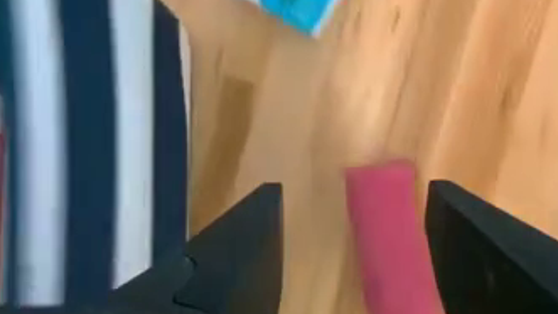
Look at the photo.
Straight-line distance, point [96, 44] to the magenta block at [390, 245]? 20.4 centimeters or so.
camera to the magenta block at [390, 245] distance pls It's 33.8 centimeters away.
Point [127, 110] is how far from the camera? Depth: 28.6 centimeters.
